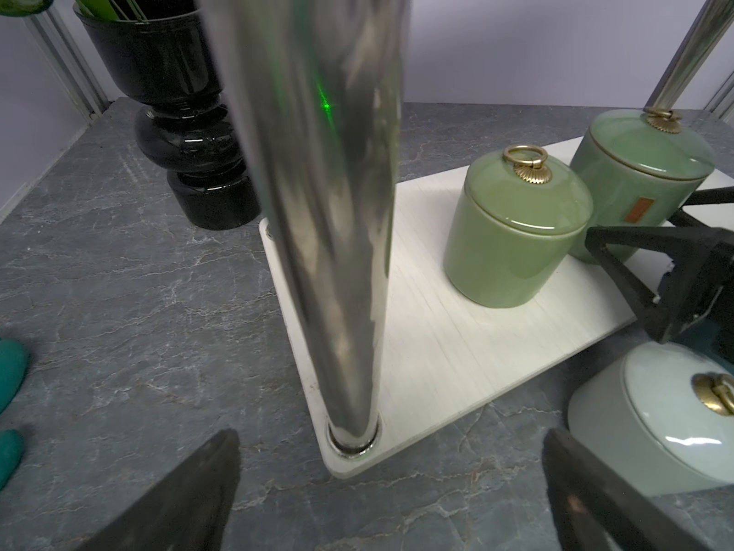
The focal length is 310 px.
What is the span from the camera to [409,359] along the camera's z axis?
195mm

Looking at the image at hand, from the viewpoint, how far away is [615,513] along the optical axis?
63 millimetres

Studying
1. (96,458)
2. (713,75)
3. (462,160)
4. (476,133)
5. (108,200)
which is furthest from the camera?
(713,75)

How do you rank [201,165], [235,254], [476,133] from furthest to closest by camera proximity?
[476,133]
[235,254]
[201,165]

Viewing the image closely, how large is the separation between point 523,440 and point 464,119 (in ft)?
1.562

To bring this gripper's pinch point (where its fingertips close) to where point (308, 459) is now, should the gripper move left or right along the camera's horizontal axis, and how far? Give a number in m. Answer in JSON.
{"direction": "left", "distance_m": 0.046}

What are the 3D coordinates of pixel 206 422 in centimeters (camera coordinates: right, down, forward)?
(-11.6, 10.0, 23.4)

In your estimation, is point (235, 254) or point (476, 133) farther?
point (476, 133)

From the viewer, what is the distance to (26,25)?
0.450m

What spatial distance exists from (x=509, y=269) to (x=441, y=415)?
0.090 metres

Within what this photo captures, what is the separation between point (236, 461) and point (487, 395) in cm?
14.1

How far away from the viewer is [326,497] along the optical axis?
207mm

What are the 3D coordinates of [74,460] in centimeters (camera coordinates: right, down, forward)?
(-19.6, 11.6, 22.0)

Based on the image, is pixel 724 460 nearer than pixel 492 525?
Yes

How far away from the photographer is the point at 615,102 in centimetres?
59.8

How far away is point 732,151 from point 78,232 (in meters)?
0.957

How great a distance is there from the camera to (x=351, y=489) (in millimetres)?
209

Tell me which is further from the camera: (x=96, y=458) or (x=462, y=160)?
(x=462, y=160)

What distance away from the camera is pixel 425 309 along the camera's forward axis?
0.711 feet

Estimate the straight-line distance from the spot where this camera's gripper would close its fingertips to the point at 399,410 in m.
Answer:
0.085

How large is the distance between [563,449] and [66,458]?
299mm

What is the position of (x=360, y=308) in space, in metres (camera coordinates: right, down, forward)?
(-0.001, 0.007, 0.071)

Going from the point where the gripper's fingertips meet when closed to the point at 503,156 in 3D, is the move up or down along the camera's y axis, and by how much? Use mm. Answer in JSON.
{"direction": "up", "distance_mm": 115}

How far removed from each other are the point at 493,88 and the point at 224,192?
20.58 inches

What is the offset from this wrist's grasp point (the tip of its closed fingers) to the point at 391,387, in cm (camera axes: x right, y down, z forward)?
(1.0, 1.3, 8.9)

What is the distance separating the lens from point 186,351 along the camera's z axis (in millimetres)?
267

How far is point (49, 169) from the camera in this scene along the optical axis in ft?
1.351
